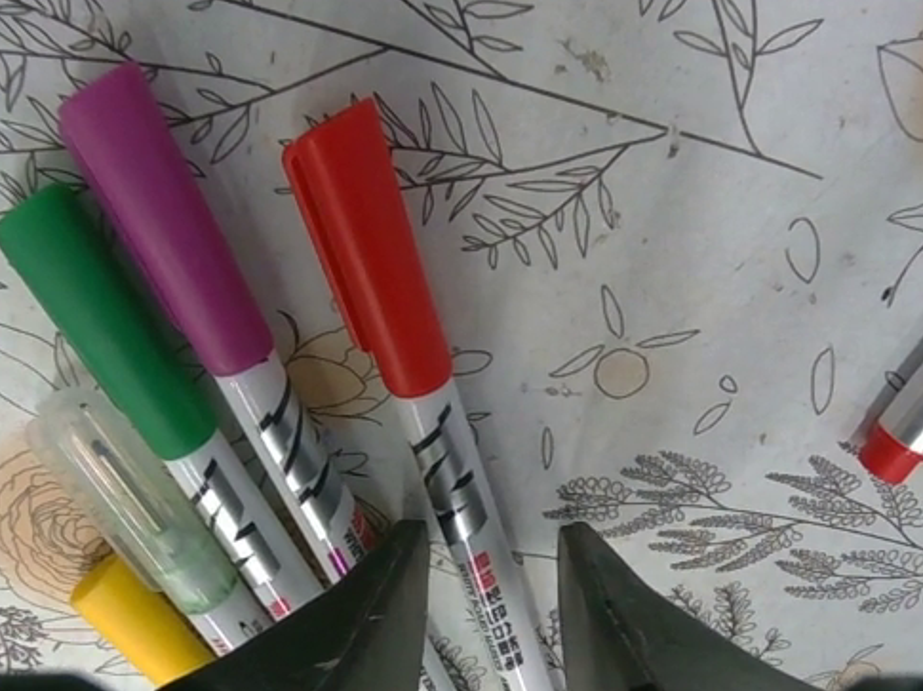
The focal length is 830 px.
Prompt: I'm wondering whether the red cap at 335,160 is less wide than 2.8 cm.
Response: Yep.

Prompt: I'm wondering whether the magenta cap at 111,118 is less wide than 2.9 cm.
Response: Yep.

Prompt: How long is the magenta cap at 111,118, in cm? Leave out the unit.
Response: 4

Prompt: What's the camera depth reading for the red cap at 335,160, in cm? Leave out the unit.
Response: 10

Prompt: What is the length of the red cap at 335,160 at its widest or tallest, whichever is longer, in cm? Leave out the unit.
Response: 4

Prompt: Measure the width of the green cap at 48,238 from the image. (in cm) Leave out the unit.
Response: 1

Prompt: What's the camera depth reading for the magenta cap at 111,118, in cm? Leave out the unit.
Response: 10

